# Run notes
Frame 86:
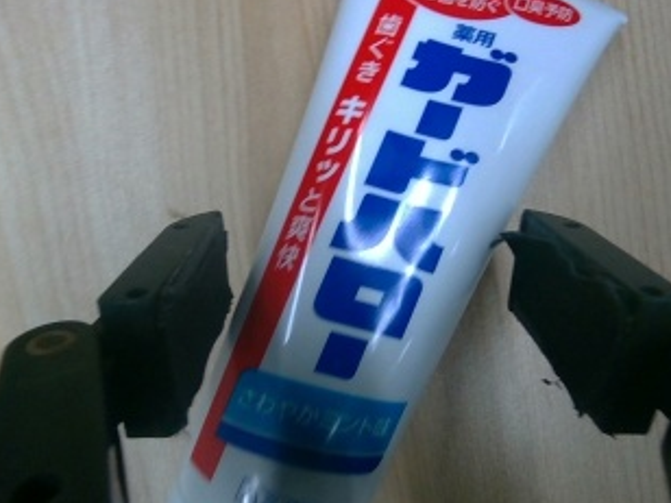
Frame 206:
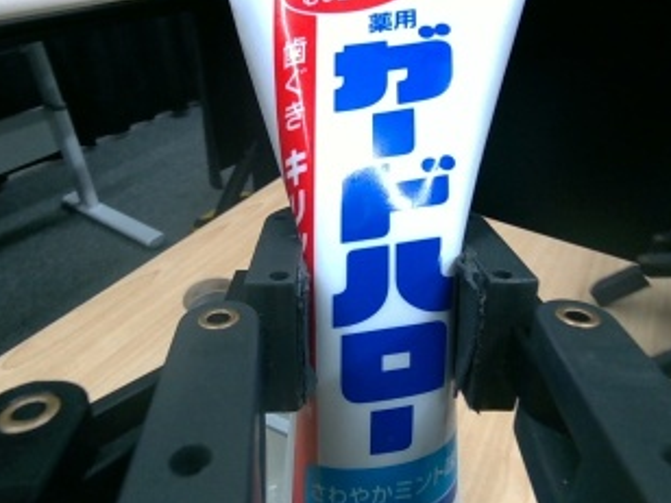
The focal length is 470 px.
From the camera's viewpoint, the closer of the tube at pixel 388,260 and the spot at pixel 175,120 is the tube at pixel 388,260.
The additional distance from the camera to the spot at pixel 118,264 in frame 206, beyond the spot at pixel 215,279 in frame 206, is 1.05 m.
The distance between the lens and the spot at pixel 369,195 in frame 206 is 0.09 m.
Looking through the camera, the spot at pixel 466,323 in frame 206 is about 0.09 m away.
